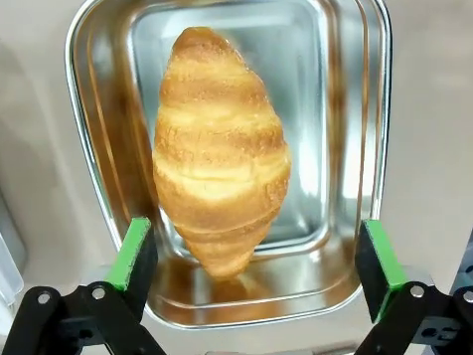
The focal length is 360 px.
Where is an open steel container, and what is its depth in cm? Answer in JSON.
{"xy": [354, 80], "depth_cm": 16.1}
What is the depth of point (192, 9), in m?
0.171
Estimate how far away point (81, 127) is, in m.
0.132
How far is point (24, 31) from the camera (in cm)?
16.6
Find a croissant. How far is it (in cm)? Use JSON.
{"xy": [220, 150], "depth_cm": 15.3}
